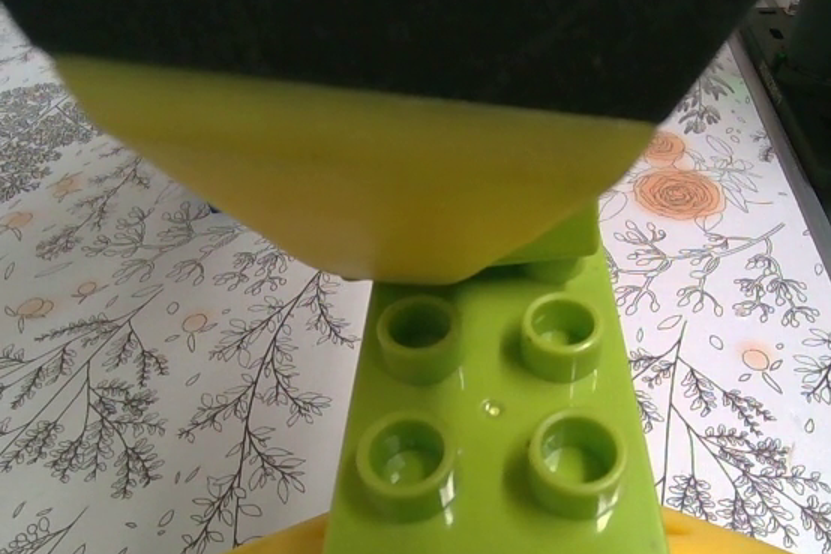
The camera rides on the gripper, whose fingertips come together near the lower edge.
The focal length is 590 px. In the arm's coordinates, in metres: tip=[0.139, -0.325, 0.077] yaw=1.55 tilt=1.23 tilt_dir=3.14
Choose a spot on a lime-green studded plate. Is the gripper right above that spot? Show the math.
Lime-green studded plate: at (486, 464)
Going straight down, the gripper lands at: (496, 530)
Offset right in the image ≈ 0.000 m
Offset up in the image ≈ -0.012 m, ignoring height (the point only appears above the landing spot because of the viewpoint)
Image right, in the arm's axes = (cos(yaw), sin(yaw)) = (cos(1.55), sin(1.55)) = (0.021, 1.000)
Image up, in the arm's axes = (-sin(yaw), cos(yaw)) = (-1.000, 0.021)
Move = offset right × image right + offset up × image up = 0.000 × (0.021, 1.000) + (-0.012) × (-1.000, 0.021) = (0.012, 0.000) m
New position = tip + move = (0.139, -0.325) + (0.012, 0.000) = (0.151, -0.325) m
Distance to move = √(0.012² + 0.000²) = 0.012 m
Lined up (within 0.02 m)? 0.012 < 0.02, so yes
